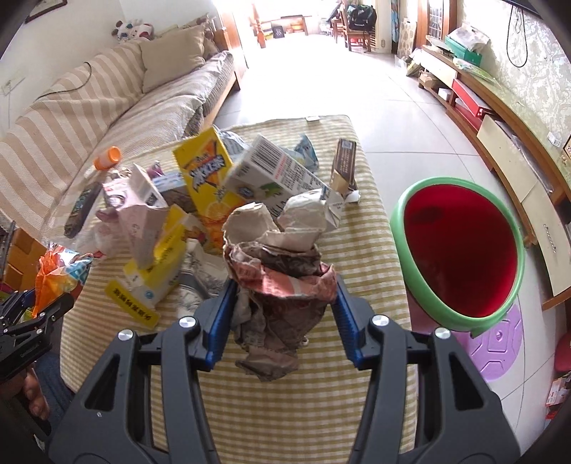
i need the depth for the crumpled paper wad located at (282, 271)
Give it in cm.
8.8 centimeters.
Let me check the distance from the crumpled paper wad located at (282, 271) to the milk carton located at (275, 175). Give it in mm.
109 millimeters.
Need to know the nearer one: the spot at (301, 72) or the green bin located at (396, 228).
The green bin located at (396, 228).
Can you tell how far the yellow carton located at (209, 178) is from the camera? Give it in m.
0.219 meters.
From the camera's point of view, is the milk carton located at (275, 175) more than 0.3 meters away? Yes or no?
No.
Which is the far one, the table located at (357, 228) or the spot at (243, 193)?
The table located at (357, 228).
